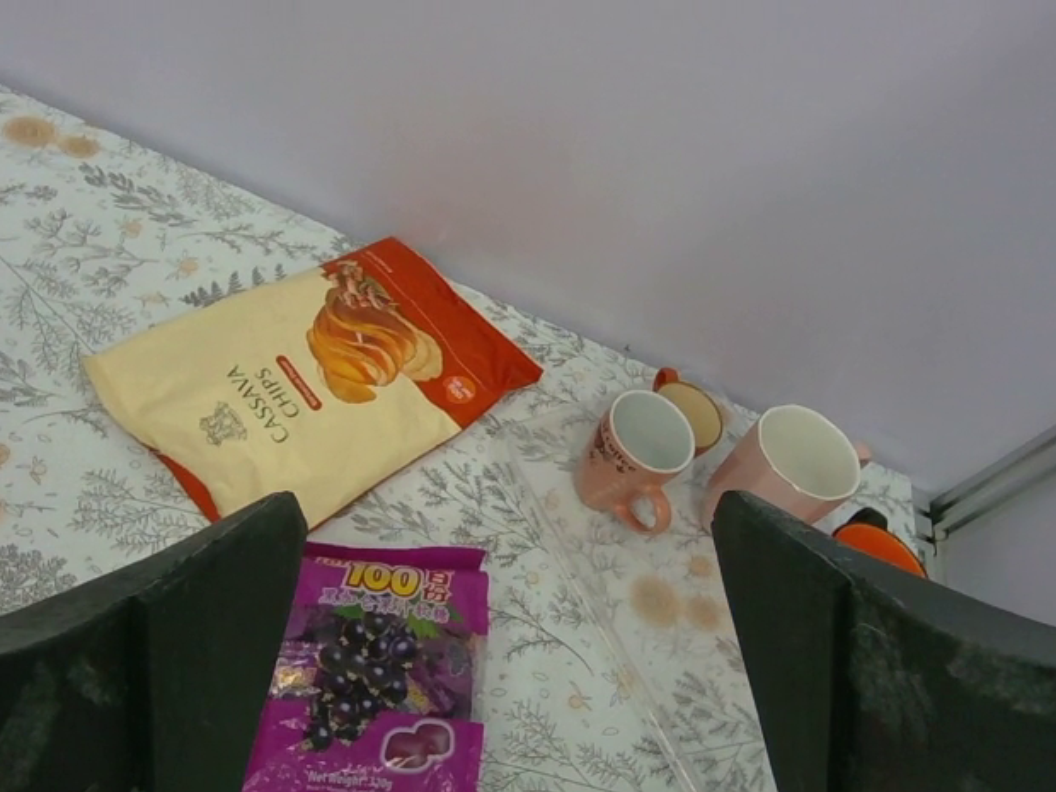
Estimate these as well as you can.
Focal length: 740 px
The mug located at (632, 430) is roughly 62 millimetres across.
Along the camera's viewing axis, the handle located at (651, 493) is 517 millimetres out.
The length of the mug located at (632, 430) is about 93 millimetres.
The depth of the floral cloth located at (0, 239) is 554 millimetres.
